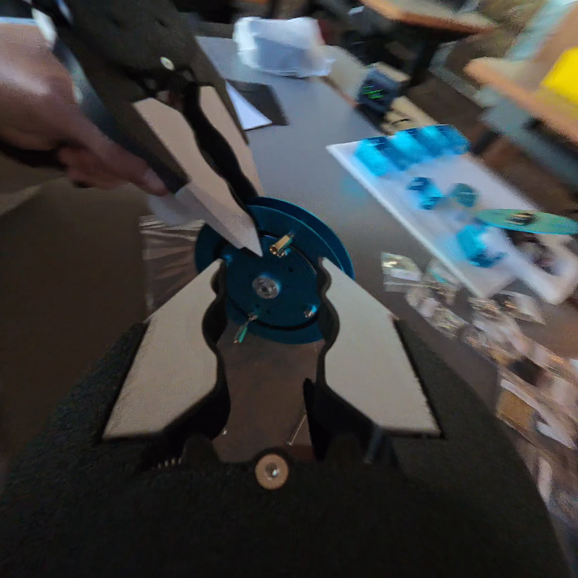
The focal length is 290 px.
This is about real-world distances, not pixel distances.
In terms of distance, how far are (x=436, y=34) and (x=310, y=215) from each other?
1.903m

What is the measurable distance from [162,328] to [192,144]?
0.110 meters

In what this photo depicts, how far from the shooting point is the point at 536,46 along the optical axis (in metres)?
2.909

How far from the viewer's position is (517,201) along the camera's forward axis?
0.512m

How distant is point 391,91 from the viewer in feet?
1.803

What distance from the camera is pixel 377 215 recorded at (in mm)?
394

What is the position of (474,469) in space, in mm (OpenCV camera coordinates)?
(36, 35, 57)

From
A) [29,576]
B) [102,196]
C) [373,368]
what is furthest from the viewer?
[102,196]

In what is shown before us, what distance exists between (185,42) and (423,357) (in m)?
0.200

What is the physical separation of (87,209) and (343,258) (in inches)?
10.24

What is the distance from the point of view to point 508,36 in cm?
308.9

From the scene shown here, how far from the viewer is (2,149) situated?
0.175 meters

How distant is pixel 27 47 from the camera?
0.140 meters

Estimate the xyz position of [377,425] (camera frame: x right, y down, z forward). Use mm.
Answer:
(19, 30, 64)

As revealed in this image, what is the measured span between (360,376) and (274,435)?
0.527 feet

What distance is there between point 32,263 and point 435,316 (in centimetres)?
38.8

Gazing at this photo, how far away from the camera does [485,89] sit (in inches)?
131.32

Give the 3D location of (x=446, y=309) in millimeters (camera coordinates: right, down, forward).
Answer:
(175, 23, 329)

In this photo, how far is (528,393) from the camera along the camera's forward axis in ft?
0.953

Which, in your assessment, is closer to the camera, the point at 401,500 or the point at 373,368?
the point at 401,500

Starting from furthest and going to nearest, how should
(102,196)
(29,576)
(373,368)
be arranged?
(102,196), (373,368), (29,576)
